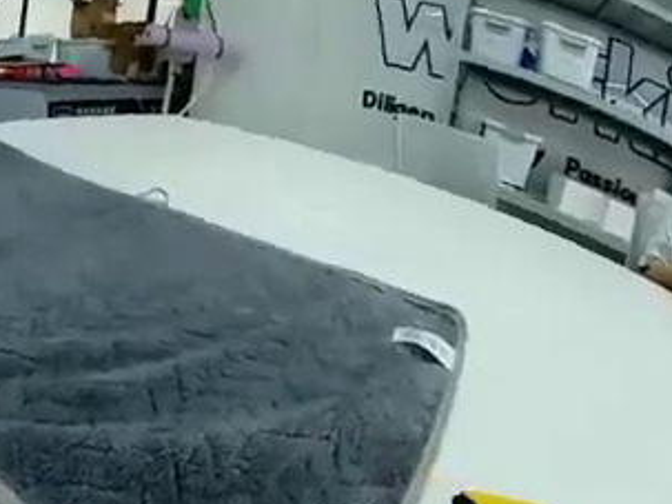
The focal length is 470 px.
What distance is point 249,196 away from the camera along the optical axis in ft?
2.035

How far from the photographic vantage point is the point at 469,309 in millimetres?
453

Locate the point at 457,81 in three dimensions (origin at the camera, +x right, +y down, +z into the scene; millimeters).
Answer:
(744, -961, 2522)

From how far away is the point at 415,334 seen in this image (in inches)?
13.57

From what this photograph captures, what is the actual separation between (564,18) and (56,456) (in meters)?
2.914

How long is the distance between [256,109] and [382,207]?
233.7 centimetres

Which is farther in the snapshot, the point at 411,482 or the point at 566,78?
the point at 566,78

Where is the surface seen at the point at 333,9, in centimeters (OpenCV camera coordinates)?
(6.6, -148.4, 264.1)

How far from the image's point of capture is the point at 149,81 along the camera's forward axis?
2.699m

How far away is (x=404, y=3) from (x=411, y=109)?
663 millimetres

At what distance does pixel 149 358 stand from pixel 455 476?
178mm

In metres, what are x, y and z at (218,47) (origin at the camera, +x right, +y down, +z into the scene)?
(-0.624, -1.198, 2.489)

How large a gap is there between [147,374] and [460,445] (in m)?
0.181

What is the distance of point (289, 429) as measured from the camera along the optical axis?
20.5 centimetres

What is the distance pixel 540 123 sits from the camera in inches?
97.59

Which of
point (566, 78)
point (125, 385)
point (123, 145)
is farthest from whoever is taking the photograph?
point (566, 78)

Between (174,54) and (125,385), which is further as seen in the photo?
(174,54)

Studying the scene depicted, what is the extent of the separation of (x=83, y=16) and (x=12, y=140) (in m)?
2.561

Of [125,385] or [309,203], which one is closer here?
[125,385]

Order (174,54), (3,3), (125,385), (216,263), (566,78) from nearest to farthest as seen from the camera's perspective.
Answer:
(125,385) < (216,263) < (566,78) < (174,54) < (3,3)

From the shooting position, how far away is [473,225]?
85.3 centimetres

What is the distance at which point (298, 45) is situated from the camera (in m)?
2.713

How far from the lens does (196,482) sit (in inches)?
6.33
